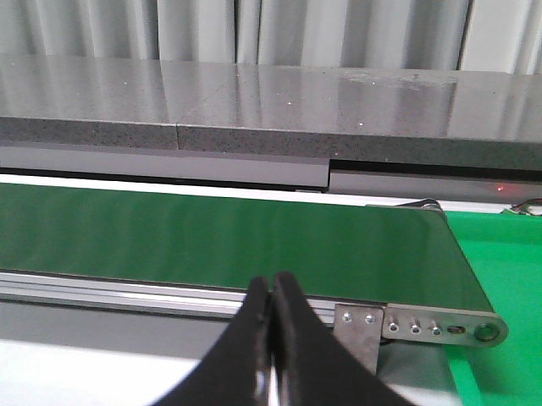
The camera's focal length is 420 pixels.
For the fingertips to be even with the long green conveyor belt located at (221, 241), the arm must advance 22.8 cm.
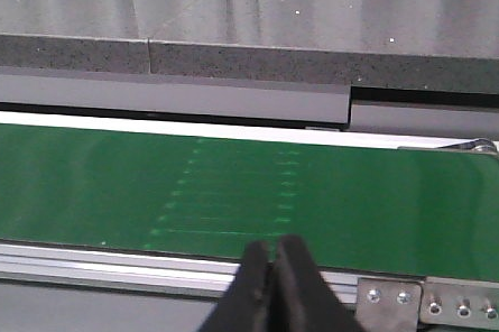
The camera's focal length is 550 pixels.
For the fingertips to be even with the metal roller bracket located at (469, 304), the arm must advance 14.4 cm.
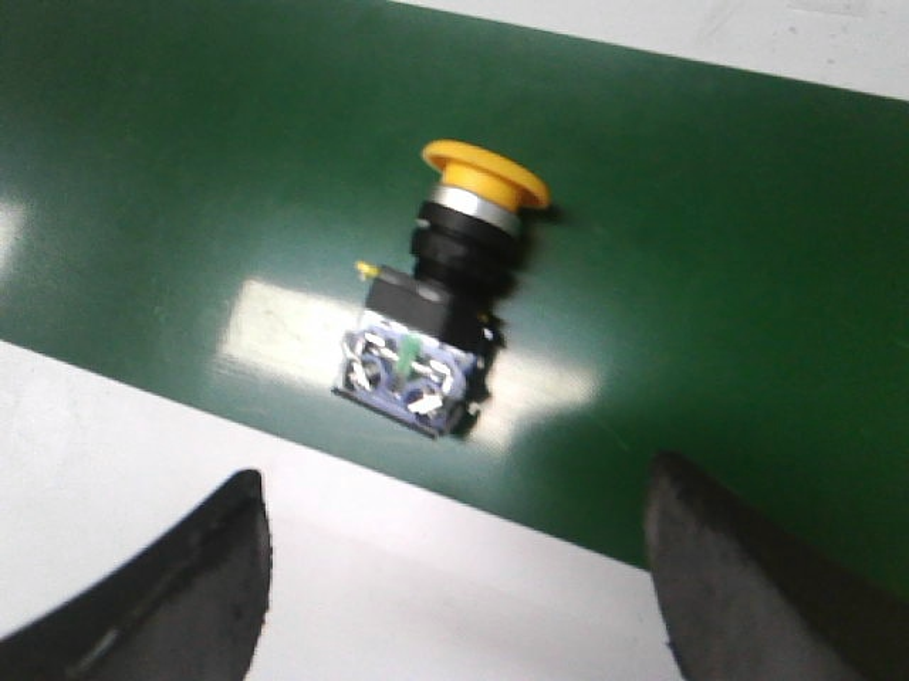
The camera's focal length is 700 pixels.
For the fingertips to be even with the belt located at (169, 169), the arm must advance 15.1 cm.
